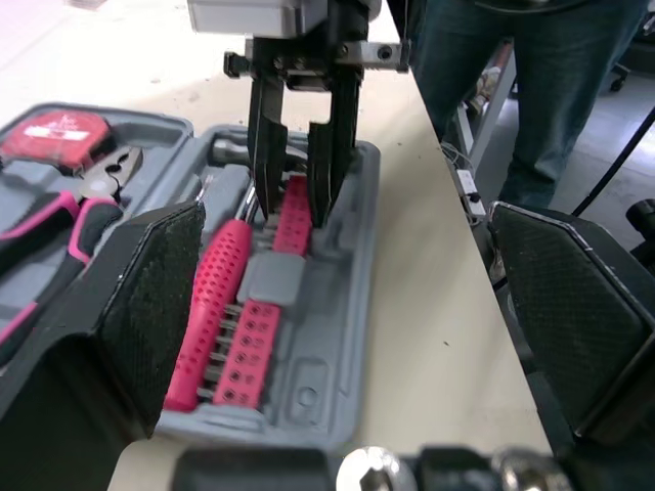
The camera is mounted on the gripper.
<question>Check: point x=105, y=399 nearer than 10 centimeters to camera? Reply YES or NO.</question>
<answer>YES</answer>
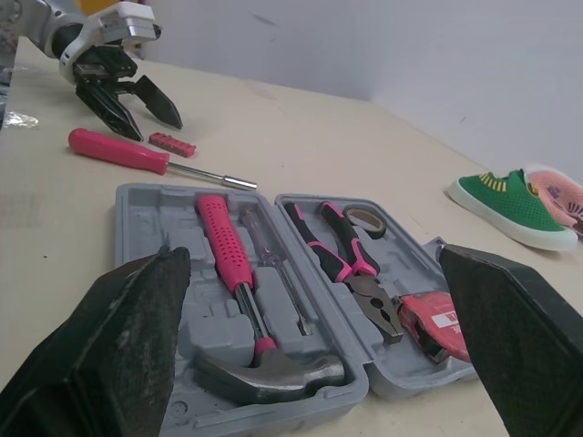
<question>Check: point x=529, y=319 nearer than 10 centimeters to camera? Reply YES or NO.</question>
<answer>YES</answer>
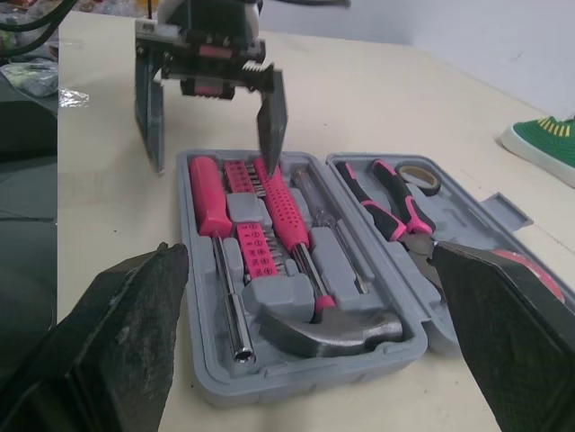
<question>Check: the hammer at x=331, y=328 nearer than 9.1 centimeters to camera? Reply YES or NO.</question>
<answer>NO</answer>
